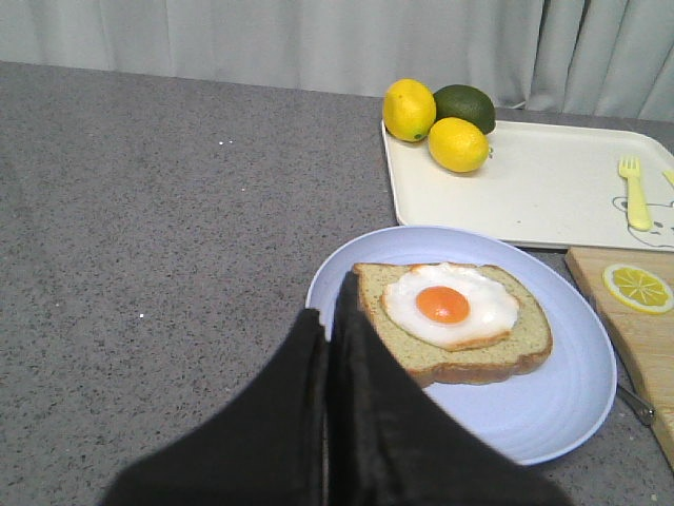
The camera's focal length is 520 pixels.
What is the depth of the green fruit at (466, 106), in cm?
63.7
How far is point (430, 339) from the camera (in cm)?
37.1
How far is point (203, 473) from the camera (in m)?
0.058
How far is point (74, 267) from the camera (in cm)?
43.7
